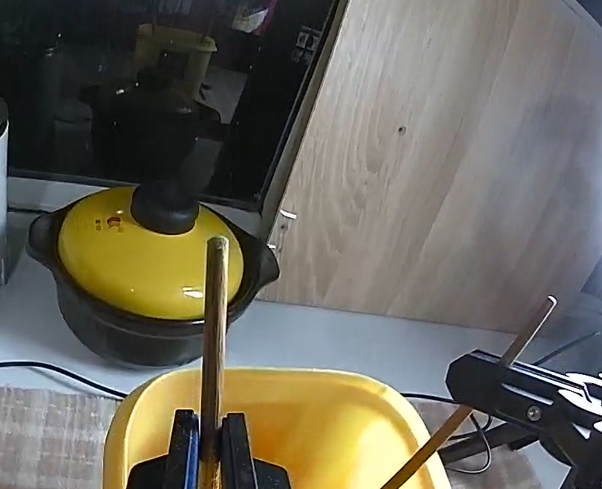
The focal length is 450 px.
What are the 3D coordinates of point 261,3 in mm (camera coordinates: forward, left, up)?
(400, 27, 237)

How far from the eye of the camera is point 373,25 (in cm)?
34.7

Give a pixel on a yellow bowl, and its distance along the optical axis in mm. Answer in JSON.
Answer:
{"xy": [315, 428], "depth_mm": 221}

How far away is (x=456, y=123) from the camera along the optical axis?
16.44 inches

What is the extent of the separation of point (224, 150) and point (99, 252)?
0.784 ft

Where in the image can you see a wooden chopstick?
(214, 325)

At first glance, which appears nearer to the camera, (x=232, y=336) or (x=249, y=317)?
(x=232, y=336)

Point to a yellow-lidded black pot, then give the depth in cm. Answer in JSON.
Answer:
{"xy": [153, 288], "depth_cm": 28.5}

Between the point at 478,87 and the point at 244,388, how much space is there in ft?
1.204

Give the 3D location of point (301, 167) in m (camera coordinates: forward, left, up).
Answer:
(0.394, -0.002, 0.067)

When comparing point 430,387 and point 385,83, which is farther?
point 430,387

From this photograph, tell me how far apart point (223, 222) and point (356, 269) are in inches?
6.17

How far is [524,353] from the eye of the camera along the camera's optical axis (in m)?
0.603

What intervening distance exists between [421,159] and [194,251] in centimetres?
24.1

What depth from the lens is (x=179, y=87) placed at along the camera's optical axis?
1.419ft

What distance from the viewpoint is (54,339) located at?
31.1 cm

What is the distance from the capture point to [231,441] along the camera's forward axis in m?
0.098

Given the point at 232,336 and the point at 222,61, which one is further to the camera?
the point at 222,61

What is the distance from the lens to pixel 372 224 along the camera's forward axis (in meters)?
0.449

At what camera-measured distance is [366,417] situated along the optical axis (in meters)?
0.217
